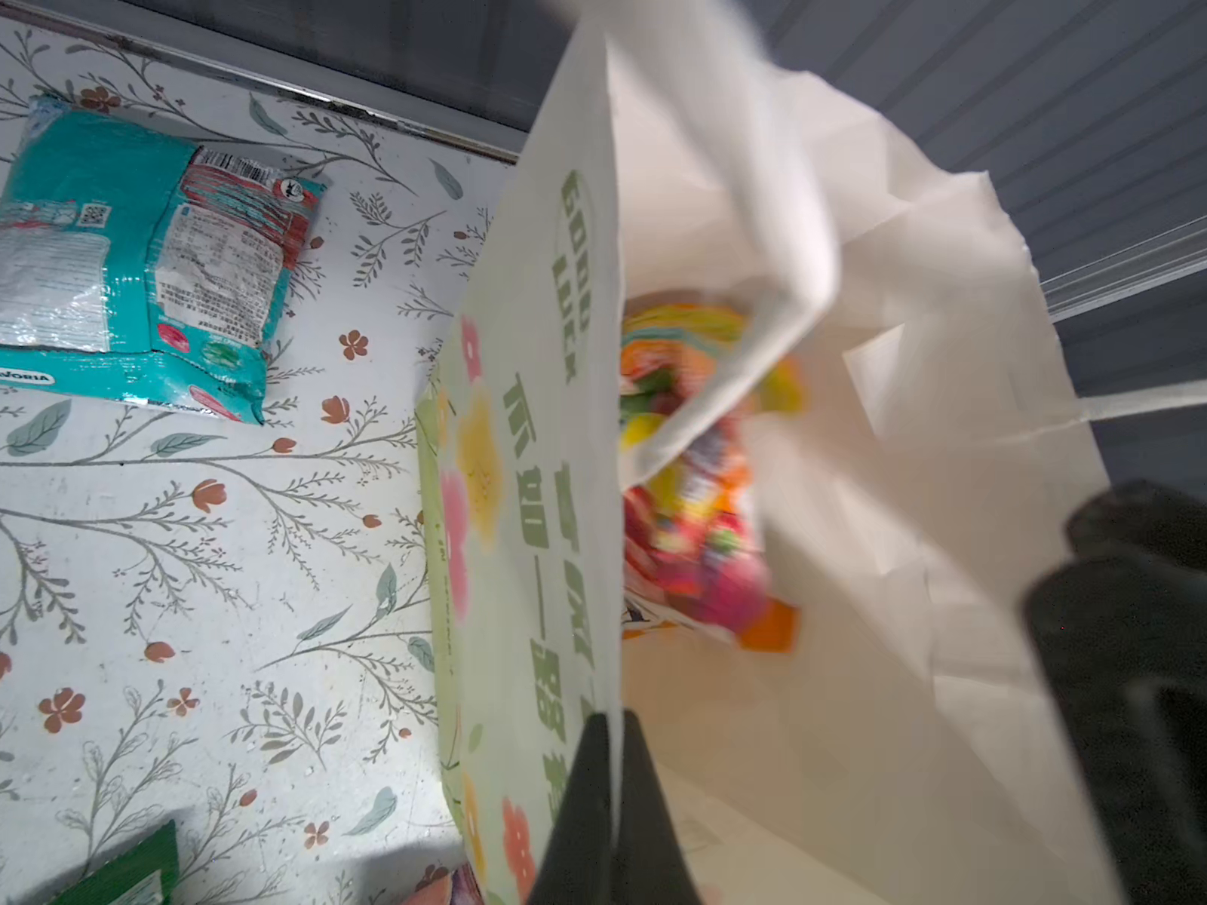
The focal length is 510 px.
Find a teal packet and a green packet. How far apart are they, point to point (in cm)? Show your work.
Teal packet: pixel (123, 290), depth ≈ 23.7 cm
Green packet: pixel (138, 878), depth ≈ 22.4 cm
Offset across the image ≈ 24.7 cm
Depth offset = 23.7 − 22.4 = 1.3 cm
Distance = √(offset across the image² + depth offset²) = √(24.7² + 1.3²) = 24.7 cm
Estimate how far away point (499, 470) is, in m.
0.135
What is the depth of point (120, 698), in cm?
24.4
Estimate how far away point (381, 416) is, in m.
0.311
